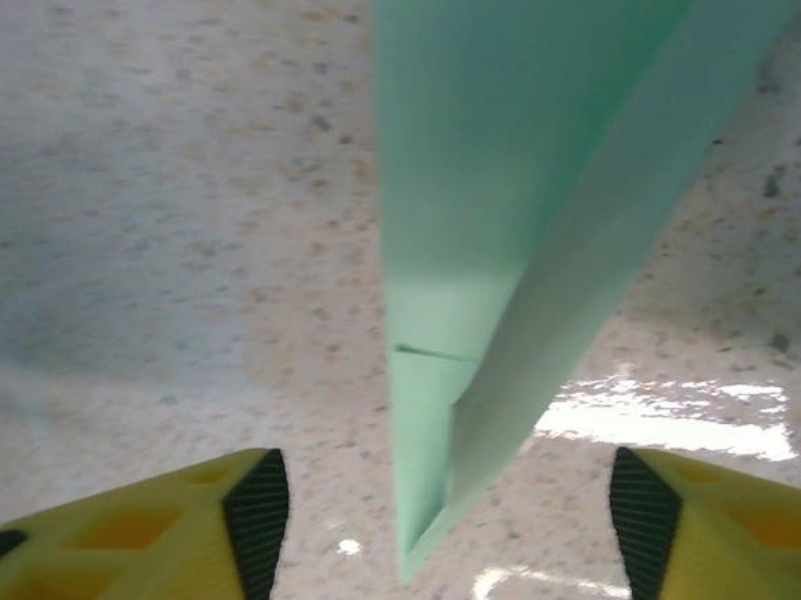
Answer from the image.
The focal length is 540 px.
Query: Relative to the hand, does the pale mint-green paper plane fall on the left or right?
Result: Confirmed: right.
Query: Please estimate how far the pale mint-green paper plane lies ahead of the gripper tips along its pointing axis.
Result: 4.2 centimetres along the approach axis.
